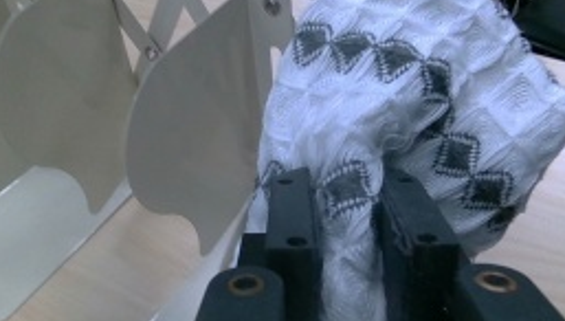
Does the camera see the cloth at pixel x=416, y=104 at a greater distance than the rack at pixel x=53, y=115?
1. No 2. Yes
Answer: 1. No
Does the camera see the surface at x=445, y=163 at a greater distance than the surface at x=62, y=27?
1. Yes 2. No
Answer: 2. No
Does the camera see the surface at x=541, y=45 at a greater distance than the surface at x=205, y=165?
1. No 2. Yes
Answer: 2. Yes
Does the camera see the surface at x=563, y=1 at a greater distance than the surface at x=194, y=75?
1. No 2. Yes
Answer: 2. Yes
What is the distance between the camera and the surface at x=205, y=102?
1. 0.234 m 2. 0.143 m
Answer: 1. 0.234 m
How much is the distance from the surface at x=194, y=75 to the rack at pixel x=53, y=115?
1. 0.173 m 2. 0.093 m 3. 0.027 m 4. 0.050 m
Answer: 2. 0.093 m
